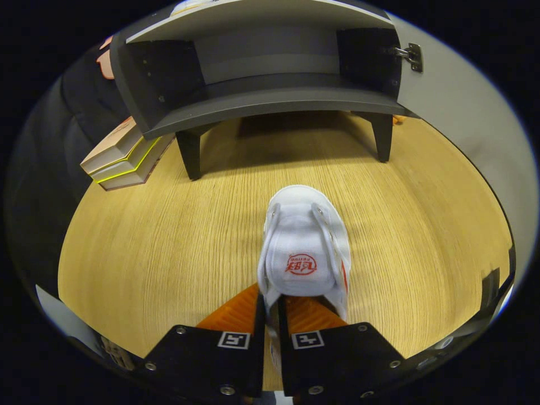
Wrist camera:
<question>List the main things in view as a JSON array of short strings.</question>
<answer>["white slipper", "gripper", "wooden table", "dark grey open cabinet", "stacked boxes"]</answer>
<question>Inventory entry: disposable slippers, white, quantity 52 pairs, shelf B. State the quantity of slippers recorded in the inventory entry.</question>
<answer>52 pairs</answer>
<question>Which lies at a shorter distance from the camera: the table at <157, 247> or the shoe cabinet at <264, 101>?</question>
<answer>shoe cabinet</answer>
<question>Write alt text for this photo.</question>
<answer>A gripper with orange fingers holds a white slipper over a wooden table, facing a dark open cabinet on legs.</answer>
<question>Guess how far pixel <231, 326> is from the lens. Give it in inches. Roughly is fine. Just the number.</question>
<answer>3</answer>
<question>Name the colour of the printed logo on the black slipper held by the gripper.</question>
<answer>The slipper is white, not black, and its printed logo is red.</answer>
